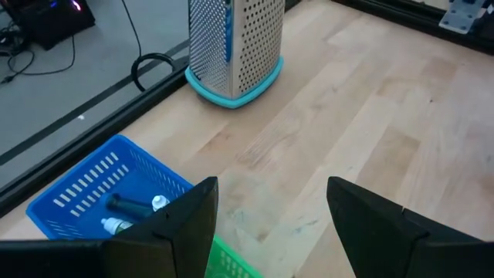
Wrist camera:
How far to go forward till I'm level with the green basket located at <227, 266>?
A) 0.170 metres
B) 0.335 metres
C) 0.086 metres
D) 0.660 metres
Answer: C
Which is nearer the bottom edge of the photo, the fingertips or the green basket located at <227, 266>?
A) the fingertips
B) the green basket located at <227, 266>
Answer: B
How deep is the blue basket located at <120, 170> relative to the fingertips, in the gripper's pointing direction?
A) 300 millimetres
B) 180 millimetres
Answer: B
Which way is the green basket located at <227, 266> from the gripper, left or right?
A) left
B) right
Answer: A
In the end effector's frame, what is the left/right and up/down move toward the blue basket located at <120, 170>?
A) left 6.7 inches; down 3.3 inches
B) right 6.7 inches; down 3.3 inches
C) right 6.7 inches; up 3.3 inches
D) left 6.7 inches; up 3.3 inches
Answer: A
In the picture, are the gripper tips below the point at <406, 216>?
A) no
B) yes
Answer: A
